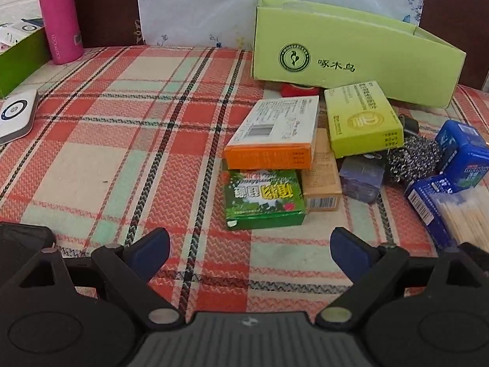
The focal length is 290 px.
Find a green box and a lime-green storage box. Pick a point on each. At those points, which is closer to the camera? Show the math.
Green box: at (260, 199), depth ~ 21.6 cm
Lime-green storage box: at (306, 43), depth ~ 30.4 cm
Comparison: 21.6 < 30.4
Closer to the camera: green box
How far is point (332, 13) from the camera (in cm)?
41.3
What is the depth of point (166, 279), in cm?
18.2
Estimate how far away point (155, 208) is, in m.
0.22
